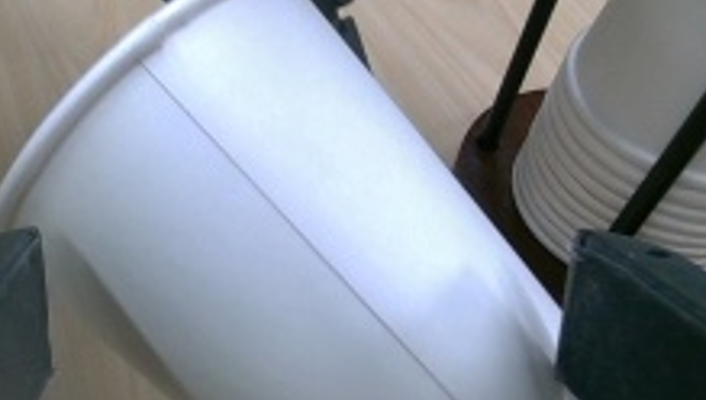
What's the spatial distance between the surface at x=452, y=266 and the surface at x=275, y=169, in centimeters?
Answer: Close to 2.9 cm.
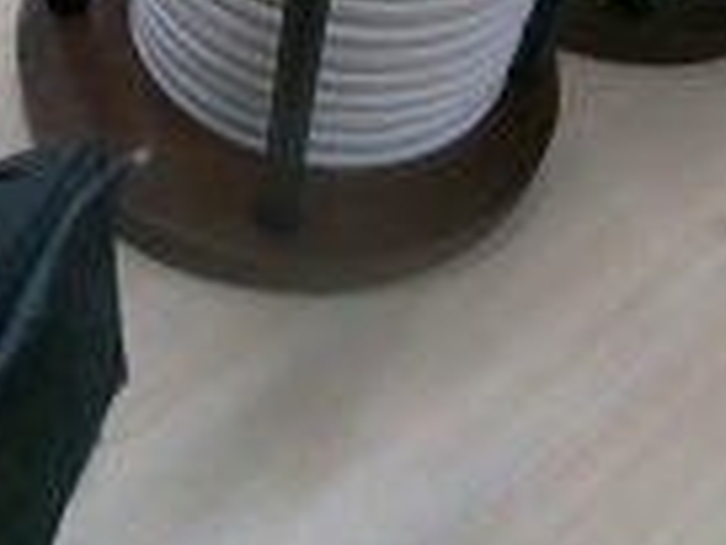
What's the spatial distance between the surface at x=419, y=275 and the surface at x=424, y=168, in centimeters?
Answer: Close to 2.0 cm.
